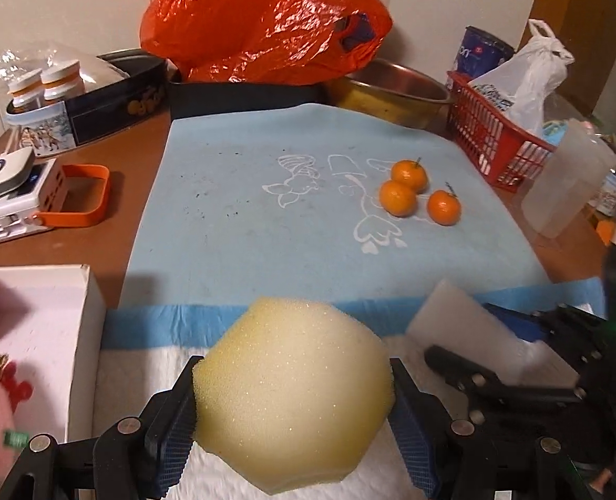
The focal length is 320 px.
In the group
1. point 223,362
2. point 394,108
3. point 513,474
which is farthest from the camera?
point 394,108

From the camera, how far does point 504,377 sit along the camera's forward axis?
0.177 meters

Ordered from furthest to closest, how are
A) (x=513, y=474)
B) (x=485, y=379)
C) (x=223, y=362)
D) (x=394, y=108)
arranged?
(x=394, y=108) > (x=485, y=379) > (x=223, y=362) > (x=513, y=474)

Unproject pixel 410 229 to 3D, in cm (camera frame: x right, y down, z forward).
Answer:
(9.4, -2.0, 28.6)

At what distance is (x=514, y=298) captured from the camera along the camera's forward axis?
24.0 cm

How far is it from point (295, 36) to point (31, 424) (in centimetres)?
41.8

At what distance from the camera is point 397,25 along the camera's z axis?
51.3 cm

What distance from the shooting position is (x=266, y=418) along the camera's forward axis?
0.082 metres

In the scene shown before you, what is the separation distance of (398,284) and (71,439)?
0.232m

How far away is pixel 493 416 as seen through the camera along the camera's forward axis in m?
0.124

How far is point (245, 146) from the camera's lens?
33.1 cm

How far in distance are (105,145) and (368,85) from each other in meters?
0.315

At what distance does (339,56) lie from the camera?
313 millimetres

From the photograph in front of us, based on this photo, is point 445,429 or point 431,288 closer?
point 445,429

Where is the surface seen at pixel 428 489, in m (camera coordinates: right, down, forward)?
(0.029, 0.055, 0.056)

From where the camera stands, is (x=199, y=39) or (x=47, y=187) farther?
(x=199, y=39)

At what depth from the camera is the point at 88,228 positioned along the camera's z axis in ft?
0.751

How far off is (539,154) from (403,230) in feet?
0.741

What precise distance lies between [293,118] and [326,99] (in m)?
0.056

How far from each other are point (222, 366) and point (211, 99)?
331 millimetres

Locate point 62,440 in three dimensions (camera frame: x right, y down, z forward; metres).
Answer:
(-0.139, 0.103, 0.118)

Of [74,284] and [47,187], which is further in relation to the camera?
[47,187]

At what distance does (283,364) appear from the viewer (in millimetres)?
94
